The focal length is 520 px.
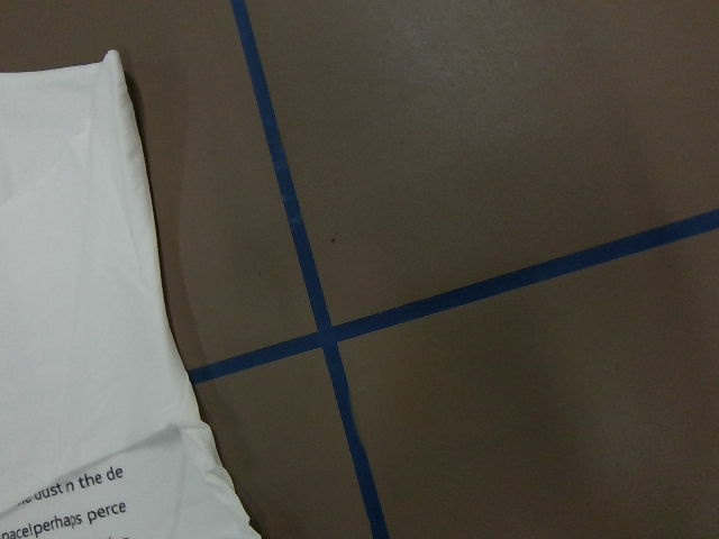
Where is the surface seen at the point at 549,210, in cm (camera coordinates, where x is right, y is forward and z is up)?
(10.8, 29.8, 3.3)

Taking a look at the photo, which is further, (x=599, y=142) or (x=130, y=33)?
(x=130, y=33)

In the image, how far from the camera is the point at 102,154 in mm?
367

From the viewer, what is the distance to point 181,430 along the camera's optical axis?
337mm

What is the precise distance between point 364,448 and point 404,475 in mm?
28

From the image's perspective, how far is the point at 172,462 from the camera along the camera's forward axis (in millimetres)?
339

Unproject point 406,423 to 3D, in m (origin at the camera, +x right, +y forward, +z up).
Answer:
(0.027, 0.310, -0.093)

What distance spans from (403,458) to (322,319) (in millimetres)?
97

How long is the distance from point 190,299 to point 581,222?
25.1cm

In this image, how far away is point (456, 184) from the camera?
1.024 feet

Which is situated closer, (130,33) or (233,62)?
(233,62)

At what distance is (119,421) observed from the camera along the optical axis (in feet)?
1.149

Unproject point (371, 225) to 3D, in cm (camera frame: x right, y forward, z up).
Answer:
(0.6, 32.4, 2.7)

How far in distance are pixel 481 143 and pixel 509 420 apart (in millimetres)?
163

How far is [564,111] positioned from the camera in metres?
0.300

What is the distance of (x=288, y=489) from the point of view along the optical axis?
325 millimetres

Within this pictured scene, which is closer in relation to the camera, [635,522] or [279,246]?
[635,522]

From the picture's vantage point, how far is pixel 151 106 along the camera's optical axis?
1.212 ft

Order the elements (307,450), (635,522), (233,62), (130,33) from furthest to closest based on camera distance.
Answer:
(130,33) > (233,62) > (307,450) > (635,522)

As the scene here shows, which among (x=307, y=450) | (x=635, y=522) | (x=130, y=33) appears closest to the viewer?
(x=635, y=522)

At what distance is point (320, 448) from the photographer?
1.057 feet

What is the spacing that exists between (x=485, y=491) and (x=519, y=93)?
9.13 inches

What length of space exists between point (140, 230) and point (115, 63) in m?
0.117
